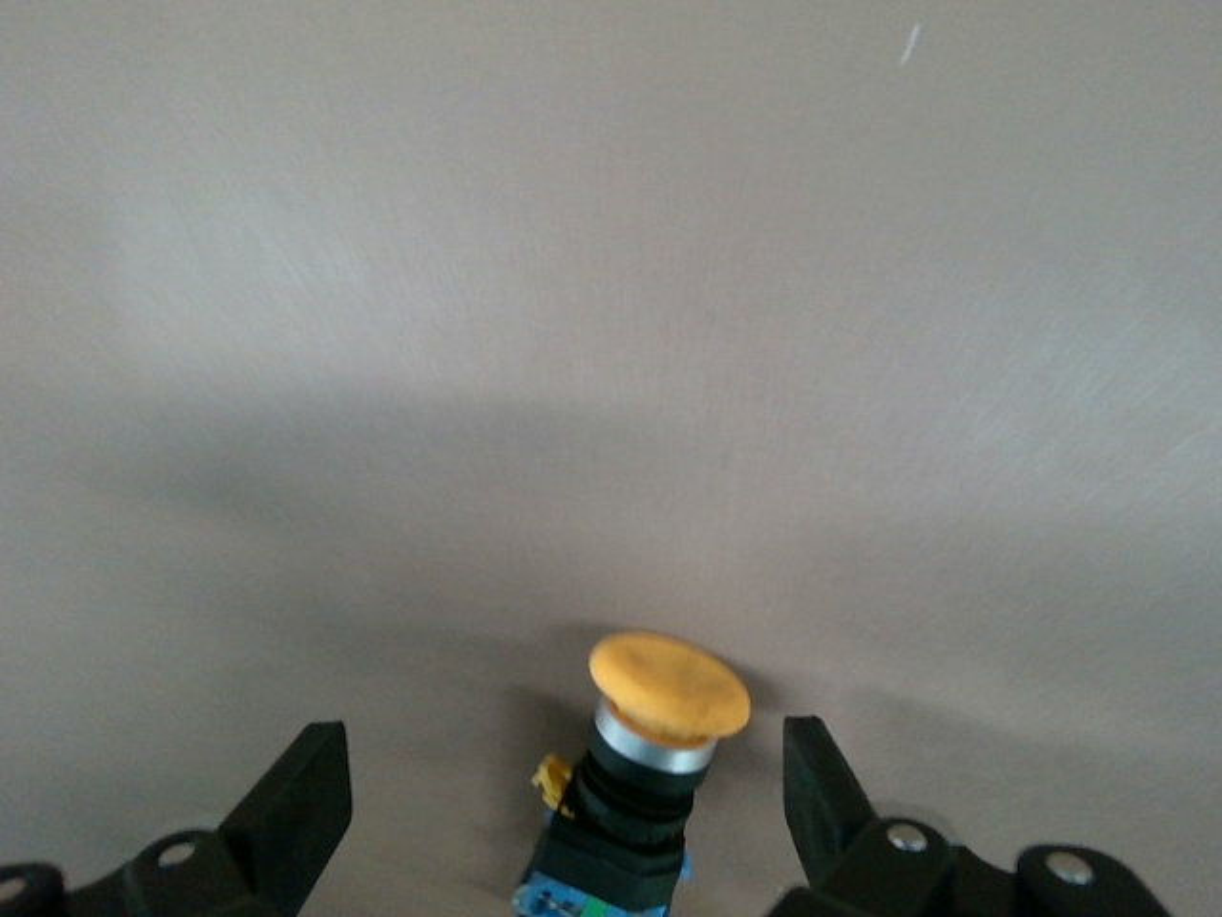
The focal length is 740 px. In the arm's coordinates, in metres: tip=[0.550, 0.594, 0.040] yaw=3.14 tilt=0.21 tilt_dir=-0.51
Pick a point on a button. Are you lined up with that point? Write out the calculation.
Button: at (650, 755)
Where the gripper would land: (593, 687)
Offset right in the picture: about 0.018 m
Offset up in the picture: about -0.007 m
Picture right, in the arm's axes = (cos(yaw), sin(yaw)) = (cos(3.14), sin(3.14)) = (-1.000, 0.002)
Picture up, in the arm's axes = (-sin(yaw), cos(yaw)) = (-0.002, -1.000)
Move = offset right * picture right + offset up * picture up = 0.018 * (-1.000, 0.002) + (-0.007) * (-0.002, -1.000) = (-0.018, 0.007) m
New position = tip + move = (0.550, 0.594) + (-0.018, 0.007) = (0.532, 0.601) m
Distance to move = sqrt((-0.018)^2 + 0.007^2) = 0.019 m
Lined up (within 0.02 m)? 0.019 < 0.02, so yes
